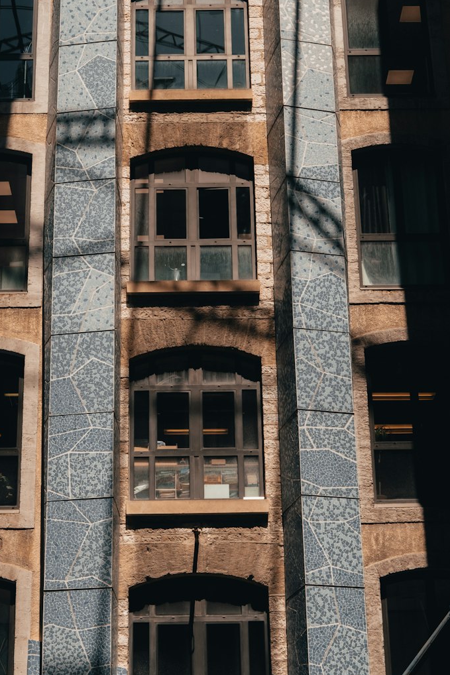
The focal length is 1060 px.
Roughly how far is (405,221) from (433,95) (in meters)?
2.45

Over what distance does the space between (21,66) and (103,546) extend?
893 centimetres

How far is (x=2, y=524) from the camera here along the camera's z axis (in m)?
16.4

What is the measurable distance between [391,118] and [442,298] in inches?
134

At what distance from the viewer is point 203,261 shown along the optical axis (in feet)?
58.7

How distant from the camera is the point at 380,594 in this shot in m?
16.3

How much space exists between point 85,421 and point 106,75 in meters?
5.87

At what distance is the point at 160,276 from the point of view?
17.7 m

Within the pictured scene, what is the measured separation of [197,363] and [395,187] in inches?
186

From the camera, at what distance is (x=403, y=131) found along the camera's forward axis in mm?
18495

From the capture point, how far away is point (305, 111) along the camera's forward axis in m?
17.4

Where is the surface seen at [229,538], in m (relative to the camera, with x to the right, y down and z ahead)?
(0.07, 3.03, 16.29)

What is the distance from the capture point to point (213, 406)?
17.2 meters

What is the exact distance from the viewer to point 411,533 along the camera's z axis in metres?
16.4

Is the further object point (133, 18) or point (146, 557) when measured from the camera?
point (133, 18)

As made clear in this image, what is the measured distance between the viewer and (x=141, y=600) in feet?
53.3

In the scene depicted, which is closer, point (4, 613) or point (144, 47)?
point (4, 613)

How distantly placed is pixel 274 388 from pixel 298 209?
2888 millimetres

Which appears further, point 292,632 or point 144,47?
point 144,47

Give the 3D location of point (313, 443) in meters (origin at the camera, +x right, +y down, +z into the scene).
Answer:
(1.30, 1.56, 15.84)

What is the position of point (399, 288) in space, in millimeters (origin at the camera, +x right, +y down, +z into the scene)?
(2892, -824, 17753)
